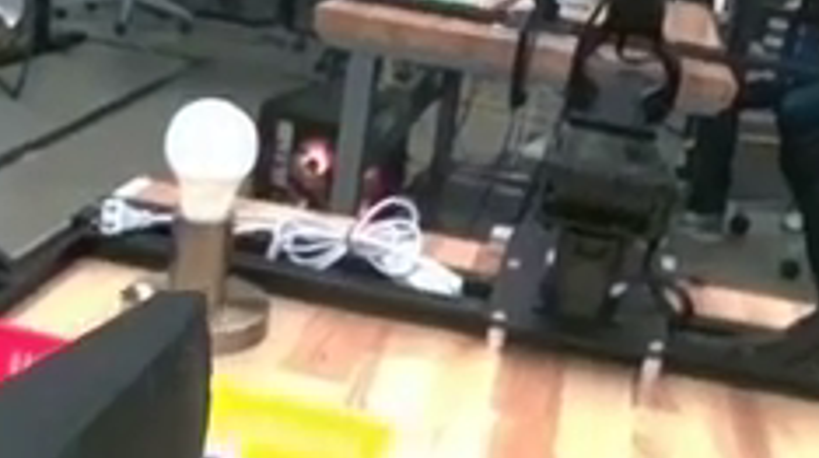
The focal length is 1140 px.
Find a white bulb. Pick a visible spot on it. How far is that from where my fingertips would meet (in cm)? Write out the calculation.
Where the fingertips would meet: at (536, 345), depth ≈ 11.0 cm
White bulb: at (208, 134), depth ≈ 71.6 cm
Forward = object depth - fingertip depth = 71.6 - 11.0 = 60.6 cm
Right of the fingertips ≈ -15.0 cm
Down from the fingertips ≈ -2.7 cm
Distance = √(forward² + right² + down²) = √(60.6² + (-15.0)² + (-2.7)²) = 62.5 cm
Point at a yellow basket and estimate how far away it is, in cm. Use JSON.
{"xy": [320, 445], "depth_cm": 55.9}
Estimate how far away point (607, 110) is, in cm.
77.3
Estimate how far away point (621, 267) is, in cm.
79.6
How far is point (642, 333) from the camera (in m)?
0.785
